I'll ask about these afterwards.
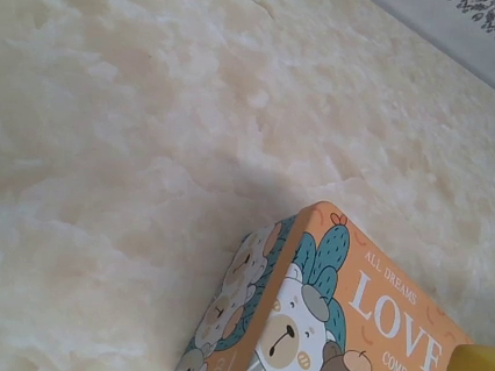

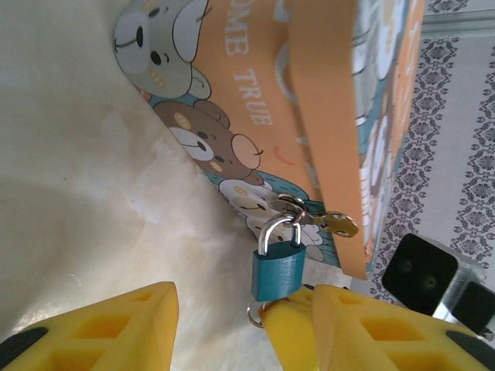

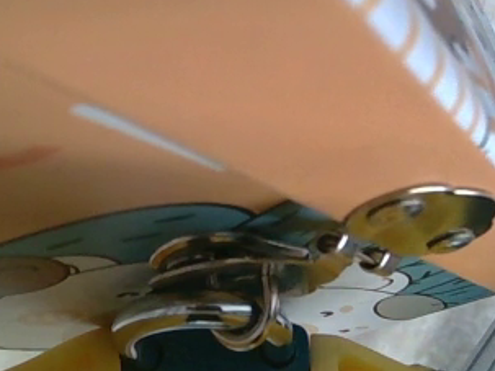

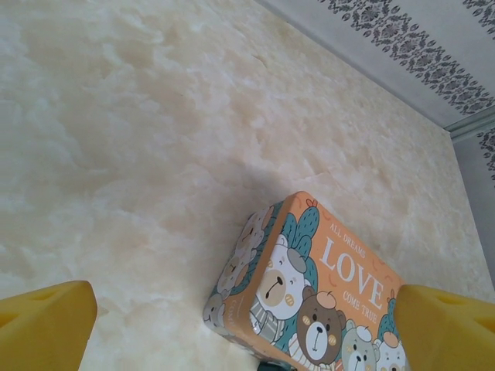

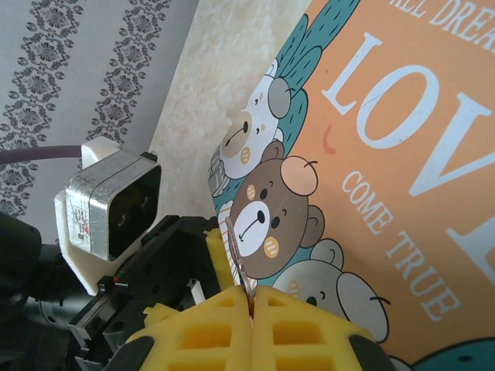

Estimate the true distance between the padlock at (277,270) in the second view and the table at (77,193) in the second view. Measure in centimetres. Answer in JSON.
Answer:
{"result_cm": 8.4}
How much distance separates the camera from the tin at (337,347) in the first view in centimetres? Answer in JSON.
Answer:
{"result_cm": 24.5}
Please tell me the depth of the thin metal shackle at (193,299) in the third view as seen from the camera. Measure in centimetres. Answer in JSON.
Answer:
{"result_cm": 7.6}
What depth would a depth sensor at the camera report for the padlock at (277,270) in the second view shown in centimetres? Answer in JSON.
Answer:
{"result_cm": 13.2}
